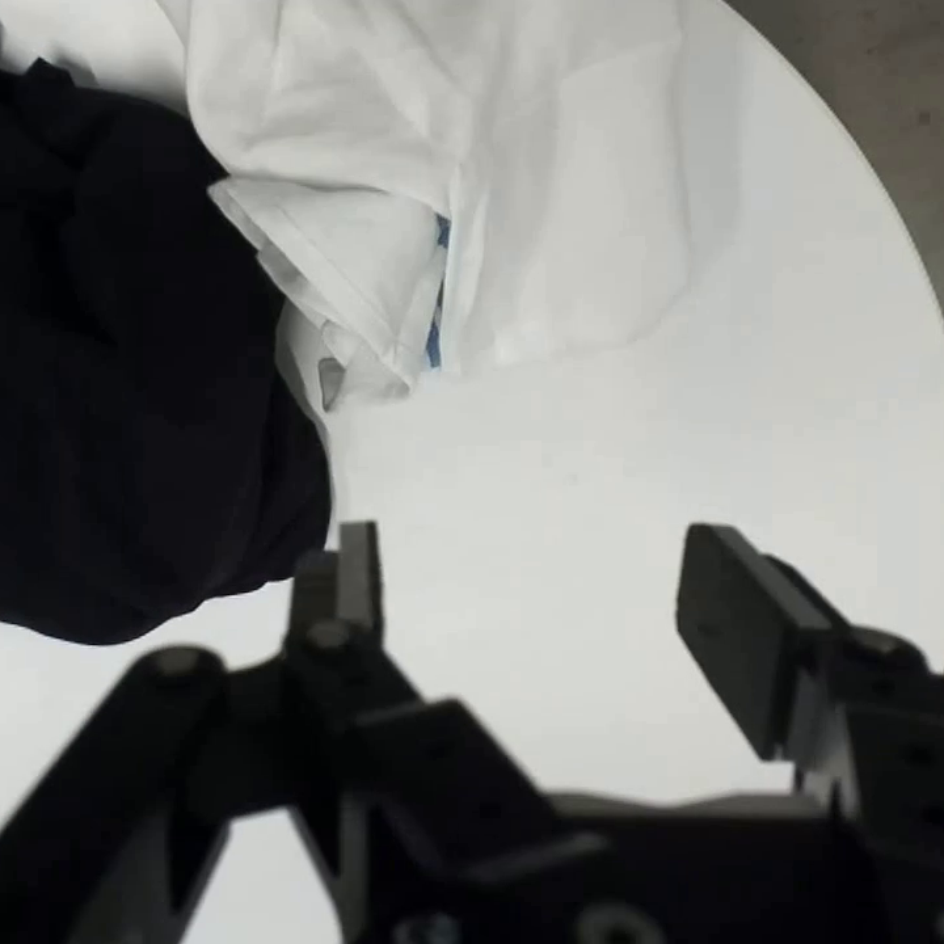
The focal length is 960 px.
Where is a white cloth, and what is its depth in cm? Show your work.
Pixel: (396, 113)
Opposite edges: (217, 201), (681, 181)
Size in the image = sqrt((681 - 217)^2 + (201 - 181)^2) = 464 px
Actual size ≈ 22.1 cm
Depth = focal length * actual size / size in the image = 960 * 22.1 / 464 = 45.7 cm
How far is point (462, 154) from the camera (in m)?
0.448
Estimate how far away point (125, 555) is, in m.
0.453
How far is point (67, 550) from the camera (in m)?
0.455
